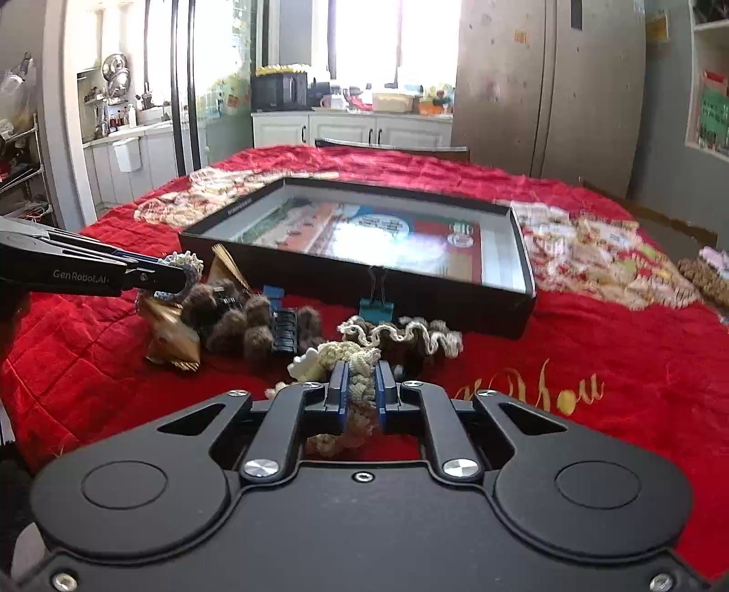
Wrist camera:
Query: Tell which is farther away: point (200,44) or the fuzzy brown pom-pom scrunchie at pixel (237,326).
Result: point (200,44)
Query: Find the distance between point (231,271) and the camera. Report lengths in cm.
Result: 24.8
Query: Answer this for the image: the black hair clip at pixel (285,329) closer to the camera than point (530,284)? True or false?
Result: true
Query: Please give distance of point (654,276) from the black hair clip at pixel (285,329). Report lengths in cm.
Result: 45.6
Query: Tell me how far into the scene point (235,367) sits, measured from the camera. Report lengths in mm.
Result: 208
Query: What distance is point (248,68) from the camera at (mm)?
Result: 2012
